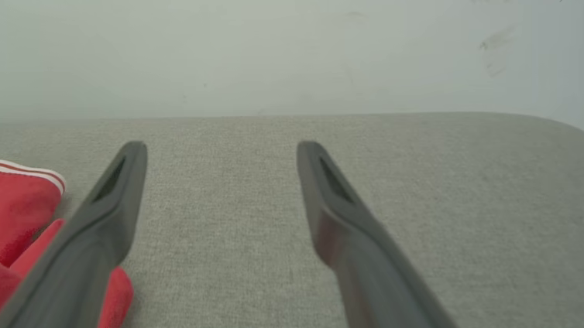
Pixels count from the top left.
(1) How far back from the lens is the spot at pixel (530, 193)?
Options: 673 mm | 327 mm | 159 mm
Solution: 327 mm
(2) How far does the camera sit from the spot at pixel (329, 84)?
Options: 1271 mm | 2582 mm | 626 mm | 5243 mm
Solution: 626 mm
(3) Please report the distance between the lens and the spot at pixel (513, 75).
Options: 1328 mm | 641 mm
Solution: 641 mm
